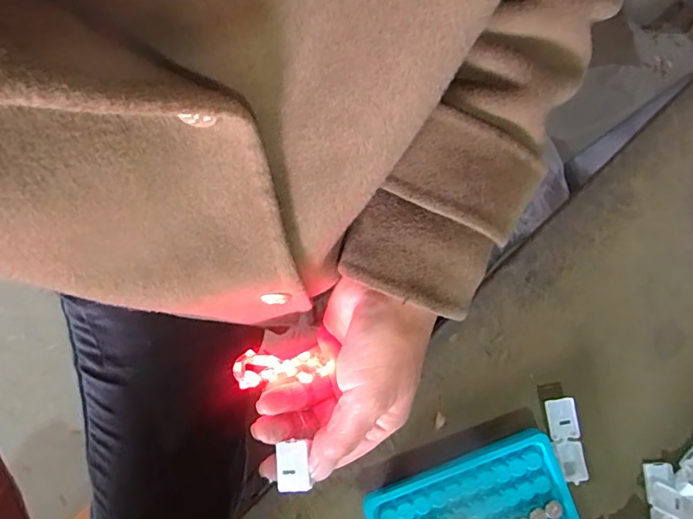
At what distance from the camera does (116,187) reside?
180 mm

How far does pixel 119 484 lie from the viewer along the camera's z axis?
1.232 ft

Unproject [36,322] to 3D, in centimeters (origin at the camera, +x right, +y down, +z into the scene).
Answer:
(-63.2, 13.0, 99.1)

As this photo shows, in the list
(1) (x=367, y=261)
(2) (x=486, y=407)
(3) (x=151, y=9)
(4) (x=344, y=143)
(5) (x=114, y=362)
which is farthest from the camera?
(5) (x=114, y=362)

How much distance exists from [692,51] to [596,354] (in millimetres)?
1118

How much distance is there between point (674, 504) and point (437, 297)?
0.773 ft

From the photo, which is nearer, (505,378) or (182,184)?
(182,184)

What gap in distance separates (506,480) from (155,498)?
0.267 m

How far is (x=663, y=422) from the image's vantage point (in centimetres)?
34.4

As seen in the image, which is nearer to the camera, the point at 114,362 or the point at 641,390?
the point at 641,390

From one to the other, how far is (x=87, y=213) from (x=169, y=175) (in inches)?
1.29

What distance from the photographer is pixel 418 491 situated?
317 millimetres

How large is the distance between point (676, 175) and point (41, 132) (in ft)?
1.370

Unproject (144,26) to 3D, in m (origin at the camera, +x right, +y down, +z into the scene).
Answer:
(-0.058, -0.067, 0.139)

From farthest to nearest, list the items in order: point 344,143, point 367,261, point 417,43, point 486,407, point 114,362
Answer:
1. point 114,362
2. point 486,407
3. point 367,261
4. point 344,143
5. point 417,43

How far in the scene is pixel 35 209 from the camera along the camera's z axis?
0.168 meters

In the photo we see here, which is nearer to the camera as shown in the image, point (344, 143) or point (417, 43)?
point (417, 43)

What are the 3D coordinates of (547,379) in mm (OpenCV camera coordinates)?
(143, 85, 344)

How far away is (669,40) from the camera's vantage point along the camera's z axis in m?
1.152

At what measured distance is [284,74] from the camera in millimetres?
186

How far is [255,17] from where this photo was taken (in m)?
0.160

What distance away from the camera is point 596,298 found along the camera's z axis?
359 mm

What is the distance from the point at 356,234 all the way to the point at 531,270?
0.526 ft
